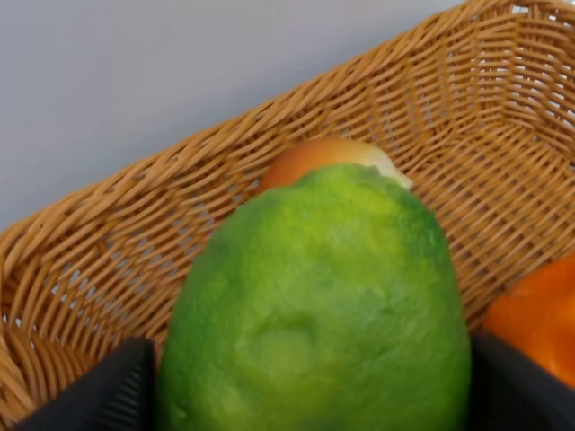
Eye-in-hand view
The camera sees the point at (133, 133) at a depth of 0.28 metres.
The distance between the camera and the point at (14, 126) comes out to 0.25 metres.
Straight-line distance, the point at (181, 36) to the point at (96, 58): 0.04 metres.
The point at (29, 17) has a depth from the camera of 0.24 metres.
